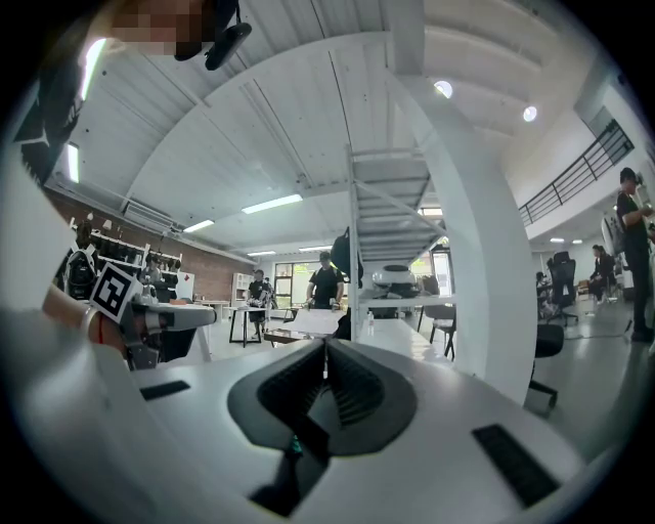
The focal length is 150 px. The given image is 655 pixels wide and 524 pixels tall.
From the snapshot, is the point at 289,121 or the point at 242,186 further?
the point at 242,186

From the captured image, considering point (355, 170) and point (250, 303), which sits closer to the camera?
point (355, 170)

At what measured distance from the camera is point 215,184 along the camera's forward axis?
7.489ft

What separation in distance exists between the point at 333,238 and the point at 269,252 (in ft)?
7.674

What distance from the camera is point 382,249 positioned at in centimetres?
129.4

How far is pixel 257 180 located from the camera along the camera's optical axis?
2.348 metres

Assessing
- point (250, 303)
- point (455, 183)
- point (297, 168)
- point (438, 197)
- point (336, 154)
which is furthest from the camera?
point (250, 303)

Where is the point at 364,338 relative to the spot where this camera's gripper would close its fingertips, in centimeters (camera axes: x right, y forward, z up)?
(36.9, 134.8, -72.2)

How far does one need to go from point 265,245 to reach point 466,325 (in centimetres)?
516.0

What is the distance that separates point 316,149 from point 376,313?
2.839 m

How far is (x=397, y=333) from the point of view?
1.532 metres

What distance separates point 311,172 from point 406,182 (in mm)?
1718

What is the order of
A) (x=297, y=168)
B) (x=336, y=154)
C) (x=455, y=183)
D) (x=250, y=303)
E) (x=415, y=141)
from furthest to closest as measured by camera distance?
1. (x=250, y=303)
2. (x=297, y=168)
3. (x=336, y=154)
4. (x=415, y=141)
5. (x=455, y=183)

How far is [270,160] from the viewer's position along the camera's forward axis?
194.9 centimetres

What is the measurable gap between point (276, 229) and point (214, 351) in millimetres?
3330

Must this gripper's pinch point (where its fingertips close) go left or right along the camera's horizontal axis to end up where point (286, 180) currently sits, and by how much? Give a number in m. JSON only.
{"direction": "left", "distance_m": 0.736}

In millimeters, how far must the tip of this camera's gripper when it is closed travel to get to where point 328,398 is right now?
288

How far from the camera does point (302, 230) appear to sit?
14.349 feet

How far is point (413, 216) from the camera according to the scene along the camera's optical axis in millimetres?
705

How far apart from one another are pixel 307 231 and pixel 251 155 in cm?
277.4

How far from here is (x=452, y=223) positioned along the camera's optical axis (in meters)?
0.527

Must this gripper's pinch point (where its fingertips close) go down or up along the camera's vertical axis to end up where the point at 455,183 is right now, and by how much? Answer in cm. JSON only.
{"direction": "up", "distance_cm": 35.7}

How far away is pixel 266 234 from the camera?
4531mm

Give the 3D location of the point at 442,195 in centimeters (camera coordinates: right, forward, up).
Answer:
(52.0, 58.0, 30.6)

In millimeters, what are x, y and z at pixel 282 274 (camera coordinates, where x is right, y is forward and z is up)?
(-1576, 5082, -423)

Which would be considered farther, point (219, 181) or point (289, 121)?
point (219, 181)

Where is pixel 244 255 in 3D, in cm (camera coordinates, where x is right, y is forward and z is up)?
(-327.2, 545.2, 27.0)
